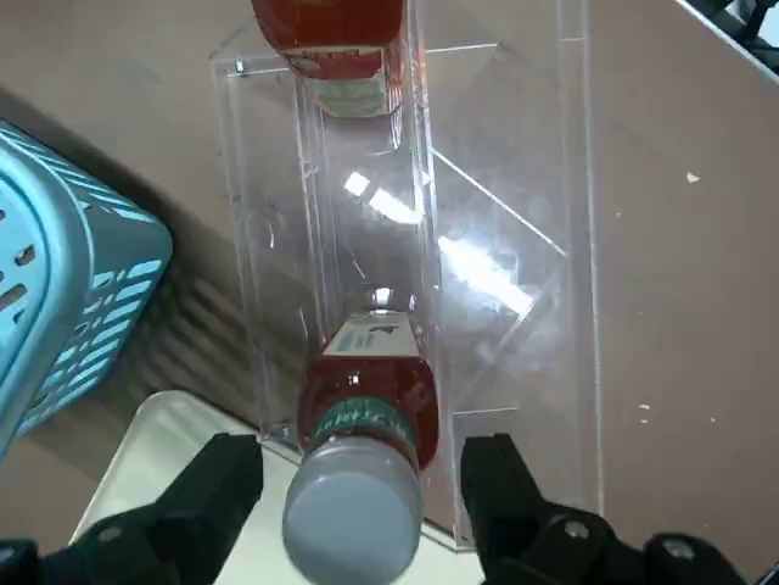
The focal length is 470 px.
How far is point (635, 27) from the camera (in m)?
0.372
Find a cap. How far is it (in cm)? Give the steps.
Pixel: (353, 511)
Edge pixels: (285, 511), (421, 511)
Size in pixels = 421 - 285 = 136 px
Actual size ≈ 3.8 cm
Depth = focal length × actual size / size in pixels = 470 × 3.8 / 136 = 13.1 cm
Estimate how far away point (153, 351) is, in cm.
41.4
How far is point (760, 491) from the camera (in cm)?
42.1
